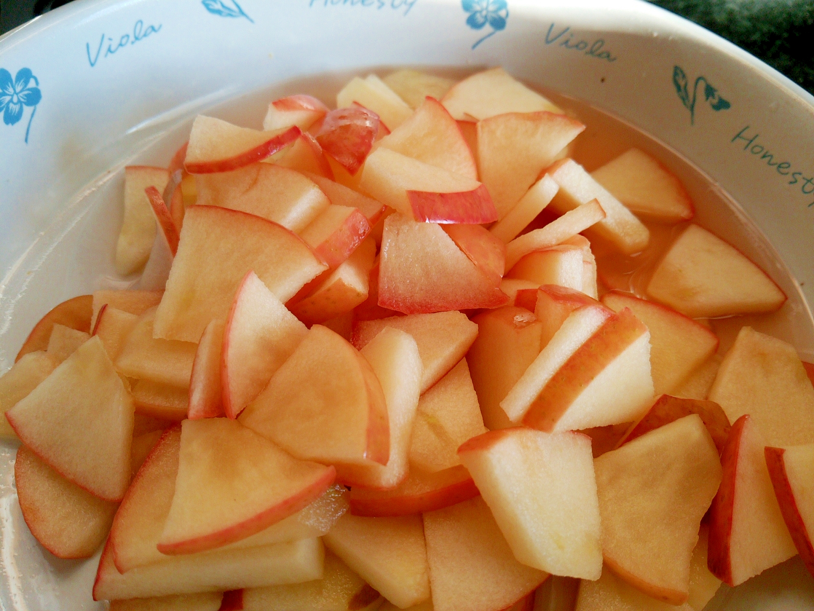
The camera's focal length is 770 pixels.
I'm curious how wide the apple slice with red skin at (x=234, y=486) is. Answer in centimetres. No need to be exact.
3
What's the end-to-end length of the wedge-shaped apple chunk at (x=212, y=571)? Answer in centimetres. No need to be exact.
5
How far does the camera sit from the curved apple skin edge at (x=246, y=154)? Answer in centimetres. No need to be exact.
18
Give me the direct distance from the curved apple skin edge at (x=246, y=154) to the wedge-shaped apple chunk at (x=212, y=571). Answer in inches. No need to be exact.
4
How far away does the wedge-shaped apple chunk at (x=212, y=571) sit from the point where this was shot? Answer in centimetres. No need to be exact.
15
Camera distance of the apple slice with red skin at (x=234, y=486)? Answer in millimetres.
145
